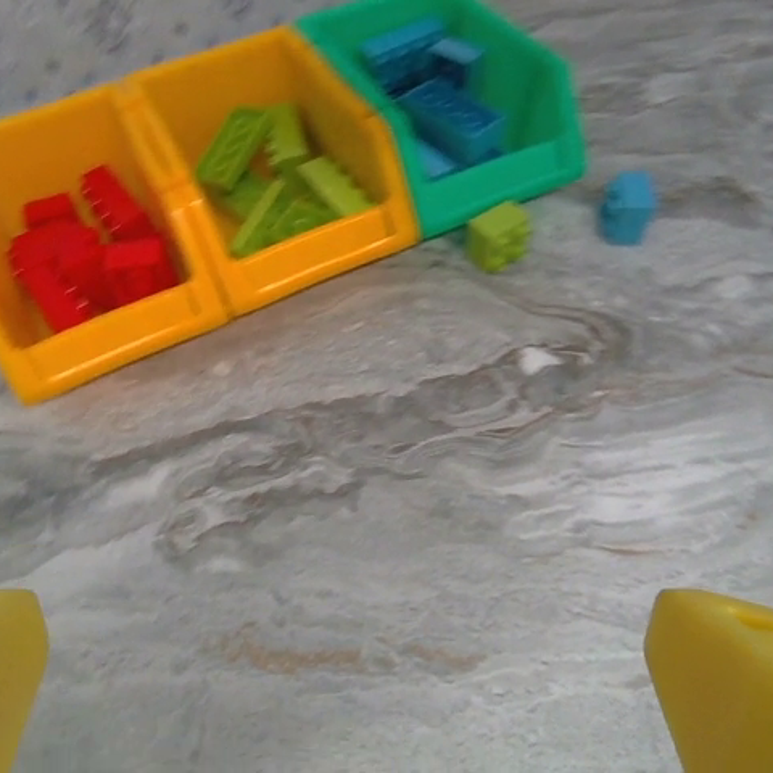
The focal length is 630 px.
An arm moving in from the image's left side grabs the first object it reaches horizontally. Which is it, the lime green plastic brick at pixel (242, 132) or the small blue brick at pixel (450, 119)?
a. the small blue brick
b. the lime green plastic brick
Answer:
b.
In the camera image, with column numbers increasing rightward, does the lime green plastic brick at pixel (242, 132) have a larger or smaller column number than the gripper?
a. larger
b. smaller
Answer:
b.
